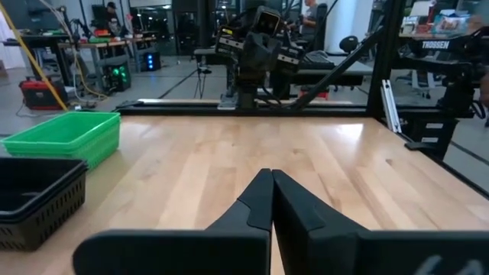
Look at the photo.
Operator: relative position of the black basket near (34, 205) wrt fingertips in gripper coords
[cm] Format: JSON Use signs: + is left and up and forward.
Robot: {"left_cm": 23.4, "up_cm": -9.9, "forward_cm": 12.2}
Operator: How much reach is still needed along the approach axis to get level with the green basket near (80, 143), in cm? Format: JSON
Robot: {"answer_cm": 26.6}
